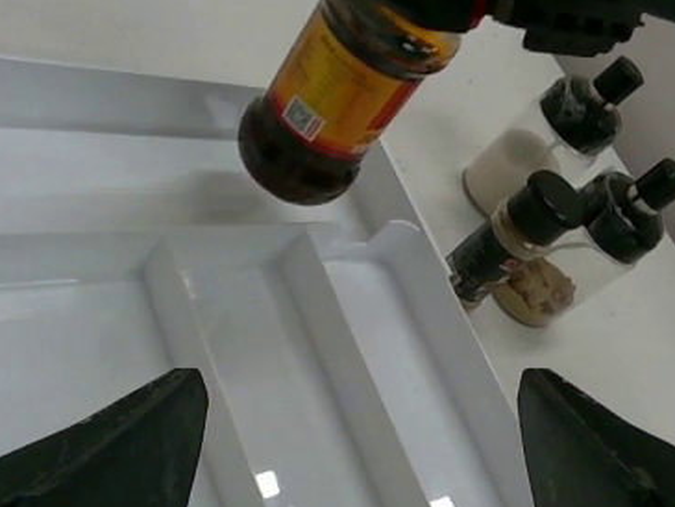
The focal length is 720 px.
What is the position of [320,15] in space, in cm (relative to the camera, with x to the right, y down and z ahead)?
(-0.6, -9.9, 31.0)

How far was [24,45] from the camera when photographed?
1.332 feet

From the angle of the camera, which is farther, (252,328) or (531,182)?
(531,182)

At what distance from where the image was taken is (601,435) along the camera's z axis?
9.9cm

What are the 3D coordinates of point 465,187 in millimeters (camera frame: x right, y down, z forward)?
(99, -50, 556)

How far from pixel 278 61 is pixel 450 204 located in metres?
0.159

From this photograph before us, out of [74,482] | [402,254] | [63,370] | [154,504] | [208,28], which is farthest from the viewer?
[208,28]

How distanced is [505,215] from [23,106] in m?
0.260

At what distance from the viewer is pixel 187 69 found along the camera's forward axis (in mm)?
465

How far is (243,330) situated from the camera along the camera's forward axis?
1.202 ft

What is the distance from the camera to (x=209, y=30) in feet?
1.639

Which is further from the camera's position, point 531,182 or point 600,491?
point 531,182

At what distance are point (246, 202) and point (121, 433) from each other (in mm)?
323

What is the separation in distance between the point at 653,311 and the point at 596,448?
22.28 inches

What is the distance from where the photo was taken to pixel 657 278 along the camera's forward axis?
0.644 m

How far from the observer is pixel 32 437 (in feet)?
0.933

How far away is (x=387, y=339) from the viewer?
1.359 ft

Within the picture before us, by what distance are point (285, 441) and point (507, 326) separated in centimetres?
20.7

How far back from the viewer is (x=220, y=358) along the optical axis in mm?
350

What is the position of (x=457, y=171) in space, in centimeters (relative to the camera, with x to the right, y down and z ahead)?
(9.4, -6.4, 56.4)

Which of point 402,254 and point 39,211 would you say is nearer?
point 39,211

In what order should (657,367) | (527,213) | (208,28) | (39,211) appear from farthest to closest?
(657,367) → (208,28) → (527,213) → (39,211)

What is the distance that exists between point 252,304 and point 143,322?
0.199ft
